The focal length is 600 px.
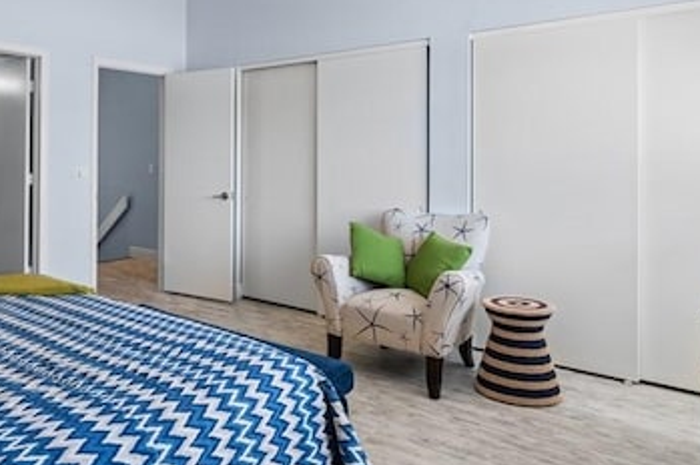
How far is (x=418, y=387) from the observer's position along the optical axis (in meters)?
3.27

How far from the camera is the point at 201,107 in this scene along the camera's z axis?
4840 mm

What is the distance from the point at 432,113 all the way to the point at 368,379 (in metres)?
1.72

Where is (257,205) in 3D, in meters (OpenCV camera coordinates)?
(-0.77, -0.23, 4.90)

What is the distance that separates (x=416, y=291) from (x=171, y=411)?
2.32 m

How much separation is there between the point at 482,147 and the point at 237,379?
8.87ft

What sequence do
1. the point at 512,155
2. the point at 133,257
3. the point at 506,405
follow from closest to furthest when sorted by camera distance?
the point at 506,405, the point at 512,155, the point at 133,257

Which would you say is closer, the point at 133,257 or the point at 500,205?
the point at 500,205

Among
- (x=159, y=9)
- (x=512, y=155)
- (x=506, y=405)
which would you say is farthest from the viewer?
(x=159, y=9)

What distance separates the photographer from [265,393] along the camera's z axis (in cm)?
150

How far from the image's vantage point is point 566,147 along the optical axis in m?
3.55

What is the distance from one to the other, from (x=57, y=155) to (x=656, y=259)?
12.4 ft

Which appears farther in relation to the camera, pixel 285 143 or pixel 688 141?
pixel 285 143

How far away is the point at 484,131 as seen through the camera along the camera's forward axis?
12.5 feet

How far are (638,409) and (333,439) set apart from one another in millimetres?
2044

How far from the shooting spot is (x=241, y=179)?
16.2 ft

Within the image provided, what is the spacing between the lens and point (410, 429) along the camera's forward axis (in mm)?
2778

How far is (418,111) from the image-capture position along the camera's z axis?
402 centimetres

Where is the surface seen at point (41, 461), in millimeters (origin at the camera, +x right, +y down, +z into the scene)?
(-557, 414, 1054)

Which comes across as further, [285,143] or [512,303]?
[285,143]

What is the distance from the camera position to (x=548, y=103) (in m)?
3.57

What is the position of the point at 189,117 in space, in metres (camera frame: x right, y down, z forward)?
(-1.37, -0.98, 4.90)

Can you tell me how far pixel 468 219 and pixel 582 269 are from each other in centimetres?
64
